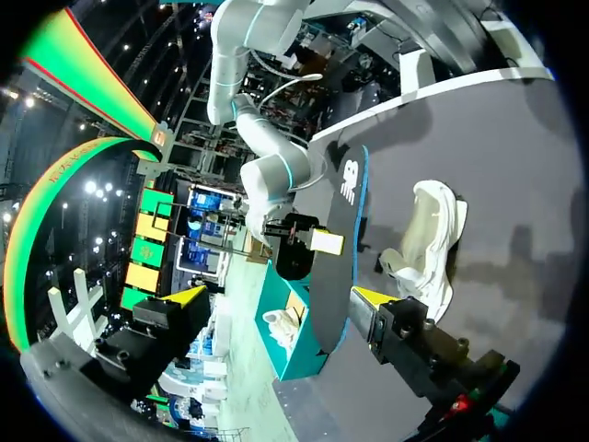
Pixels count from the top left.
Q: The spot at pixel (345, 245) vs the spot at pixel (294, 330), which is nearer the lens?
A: spot at pixel (345, 245)
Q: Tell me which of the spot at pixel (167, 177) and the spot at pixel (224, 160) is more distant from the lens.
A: spot at pixel (167, 177)
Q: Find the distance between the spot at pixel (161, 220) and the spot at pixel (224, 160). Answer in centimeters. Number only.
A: 121.1
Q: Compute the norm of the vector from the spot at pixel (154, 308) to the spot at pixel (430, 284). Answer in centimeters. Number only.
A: 33.6
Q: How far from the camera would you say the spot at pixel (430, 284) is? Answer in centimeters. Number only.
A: 23.5
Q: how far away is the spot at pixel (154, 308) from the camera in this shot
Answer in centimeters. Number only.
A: 6.0
